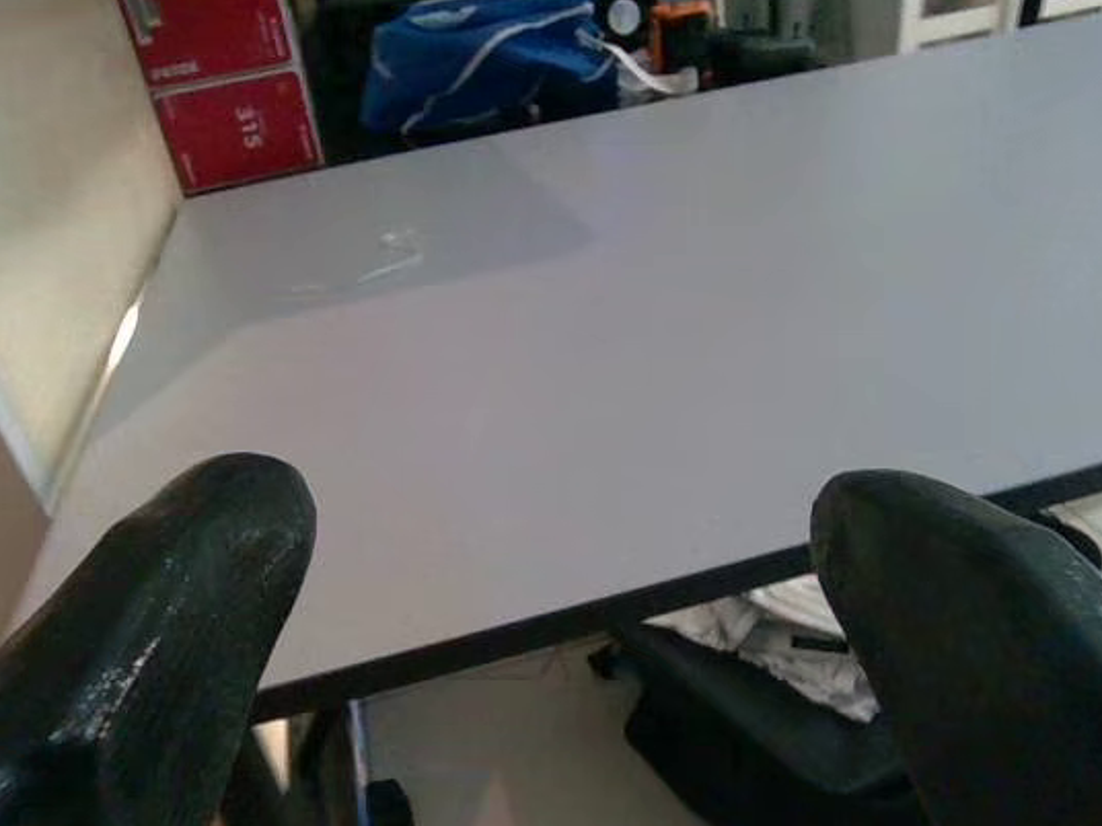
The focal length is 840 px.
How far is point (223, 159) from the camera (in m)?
0.897
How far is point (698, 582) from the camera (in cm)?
26.3
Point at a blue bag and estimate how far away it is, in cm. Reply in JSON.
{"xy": [492, 60], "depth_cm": 93.0}
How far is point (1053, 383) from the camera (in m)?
0.339
